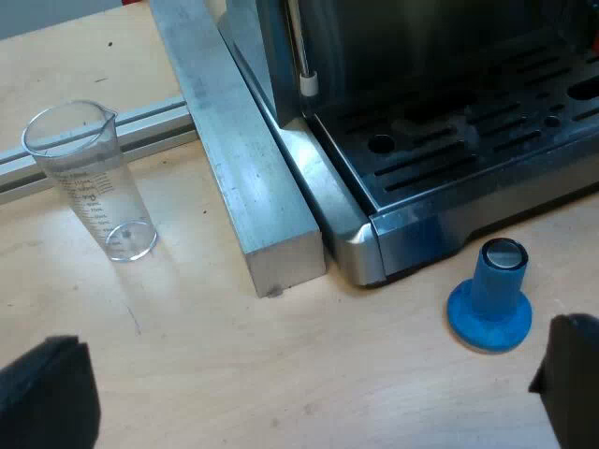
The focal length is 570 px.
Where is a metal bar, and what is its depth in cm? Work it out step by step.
Location: (239, 159)
Edges: (204, 150), (267, 126)
Size in the image = √((267 - 204)² + (150 - 126)²) = 67 px
Real size ≈ 5.1 cm
Distance from the camera = focal length · real size / size in the image = 570 · 5.1 / 67 = 43.4 cm
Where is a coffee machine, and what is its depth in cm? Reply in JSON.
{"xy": [449, 159], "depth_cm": 38.1}
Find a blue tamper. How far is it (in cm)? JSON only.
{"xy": [491, 299], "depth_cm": 32.6}
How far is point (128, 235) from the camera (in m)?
0.417
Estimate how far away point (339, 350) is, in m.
0.365
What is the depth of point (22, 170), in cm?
47.3
